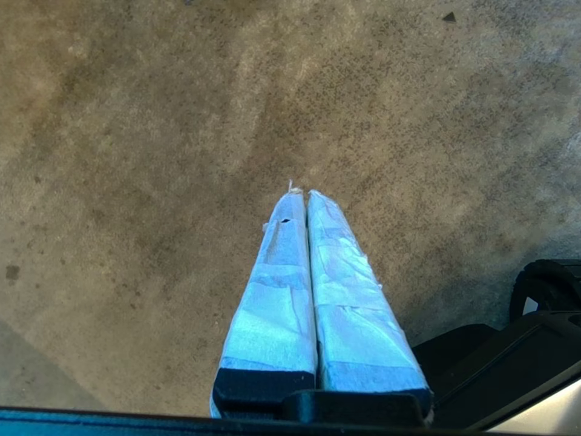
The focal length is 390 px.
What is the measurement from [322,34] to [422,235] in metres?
0.27

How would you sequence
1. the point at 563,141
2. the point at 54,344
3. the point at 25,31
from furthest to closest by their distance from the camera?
the point at 54,344
the point at 563,141
the point at 25,31

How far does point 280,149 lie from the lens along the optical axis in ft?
1.56

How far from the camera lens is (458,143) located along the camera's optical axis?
48.1 centimetres

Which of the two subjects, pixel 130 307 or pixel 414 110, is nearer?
pixel 414 110

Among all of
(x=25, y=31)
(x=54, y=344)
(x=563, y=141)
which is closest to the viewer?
(x=25, y=31)

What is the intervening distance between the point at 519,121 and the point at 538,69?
5.9 cm

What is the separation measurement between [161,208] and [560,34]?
19.91 inches

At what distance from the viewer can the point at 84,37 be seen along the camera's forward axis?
44.0 cm

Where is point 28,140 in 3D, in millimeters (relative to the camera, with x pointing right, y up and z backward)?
(-324, 96, -462)

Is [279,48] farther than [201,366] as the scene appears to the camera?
No

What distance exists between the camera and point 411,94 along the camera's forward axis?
18.39 inches

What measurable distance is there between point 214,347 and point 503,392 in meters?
0.36

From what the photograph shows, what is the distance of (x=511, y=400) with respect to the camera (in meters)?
0.28

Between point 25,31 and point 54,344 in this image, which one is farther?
point 54,344

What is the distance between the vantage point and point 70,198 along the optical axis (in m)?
0.48

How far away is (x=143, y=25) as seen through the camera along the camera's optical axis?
43.9 cm

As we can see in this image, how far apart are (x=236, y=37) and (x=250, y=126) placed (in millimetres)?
101

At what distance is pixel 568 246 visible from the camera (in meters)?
0.51

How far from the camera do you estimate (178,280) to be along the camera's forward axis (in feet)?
1.66

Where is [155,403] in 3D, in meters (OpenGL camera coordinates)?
(-0.196, -0.269, -0.548)

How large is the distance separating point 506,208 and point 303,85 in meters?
0.29

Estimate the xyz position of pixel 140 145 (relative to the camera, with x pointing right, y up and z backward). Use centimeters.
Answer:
(-18.5, 8.8, -46.8)
